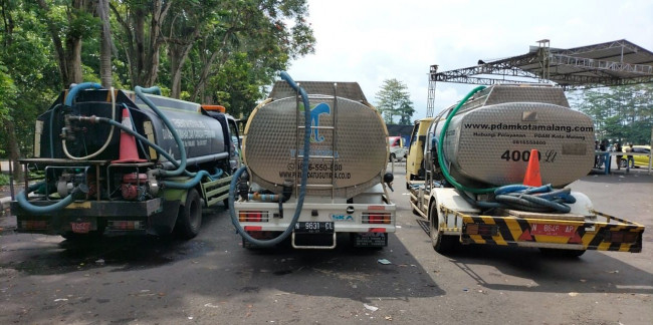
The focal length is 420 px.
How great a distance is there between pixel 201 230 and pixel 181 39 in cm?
1070

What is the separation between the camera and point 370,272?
5535 millimetres

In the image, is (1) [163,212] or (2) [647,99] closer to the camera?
(1) [163,212]

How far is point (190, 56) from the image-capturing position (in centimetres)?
2230

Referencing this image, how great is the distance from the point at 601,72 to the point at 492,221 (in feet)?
91.5

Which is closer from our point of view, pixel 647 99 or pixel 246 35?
pixel 246 35

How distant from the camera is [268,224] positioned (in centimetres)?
551

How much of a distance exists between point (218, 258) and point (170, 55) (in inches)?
670

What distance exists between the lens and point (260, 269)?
18.5 feet

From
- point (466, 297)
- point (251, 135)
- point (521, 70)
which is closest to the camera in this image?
point (466, 297)

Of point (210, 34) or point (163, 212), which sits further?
point (210, 34)

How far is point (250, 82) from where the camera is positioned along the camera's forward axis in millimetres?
31156

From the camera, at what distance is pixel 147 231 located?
6.01 meters

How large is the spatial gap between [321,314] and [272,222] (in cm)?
166

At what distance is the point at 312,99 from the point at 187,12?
11566 mm

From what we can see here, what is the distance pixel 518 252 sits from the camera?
680 cm

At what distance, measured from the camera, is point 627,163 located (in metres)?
22.9

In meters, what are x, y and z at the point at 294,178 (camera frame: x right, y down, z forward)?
(-0.43, 0.21, 5.66)

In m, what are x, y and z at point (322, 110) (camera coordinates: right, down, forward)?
(-0.05, -0.68, 5.55)

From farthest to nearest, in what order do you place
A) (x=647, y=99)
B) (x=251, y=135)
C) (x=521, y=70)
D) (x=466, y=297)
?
(x=647, y=99) > (x=521, y=70) > (x=251, y=135) > (x=466, y=297)

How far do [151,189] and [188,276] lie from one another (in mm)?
1494

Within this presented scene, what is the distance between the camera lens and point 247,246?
6164mm

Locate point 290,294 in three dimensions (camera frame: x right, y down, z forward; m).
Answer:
(-0.40, 1.48, 4.71)
